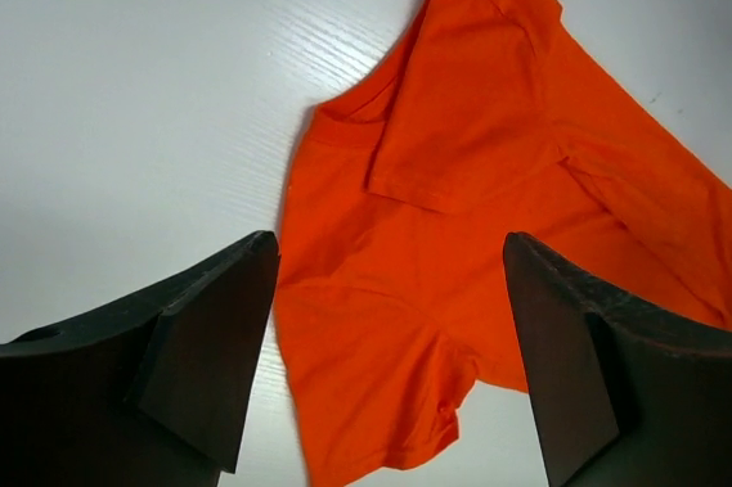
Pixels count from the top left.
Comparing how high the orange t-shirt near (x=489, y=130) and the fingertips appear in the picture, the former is higher.
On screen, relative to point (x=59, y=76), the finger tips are lower.
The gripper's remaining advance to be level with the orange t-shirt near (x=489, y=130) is 8.7 in.
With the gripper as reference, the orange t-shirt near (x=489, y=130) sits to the right.
